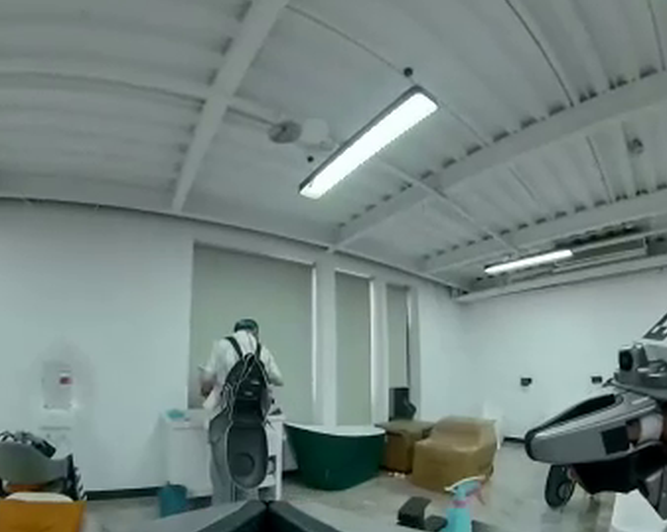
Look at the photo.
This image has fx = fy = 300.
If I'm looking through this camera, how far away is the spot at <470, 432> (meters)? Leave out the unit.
2.800

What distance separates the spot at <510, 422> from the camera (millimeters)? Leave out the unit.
4520

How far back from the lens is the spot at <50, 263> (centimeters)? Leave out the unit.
198.2

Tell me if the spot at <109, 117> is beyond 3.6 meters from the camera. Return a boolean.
false

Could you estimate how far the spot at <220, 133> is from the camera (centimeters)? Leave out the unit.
216.8

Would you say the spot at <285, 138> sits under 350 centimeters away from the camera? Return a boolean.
true

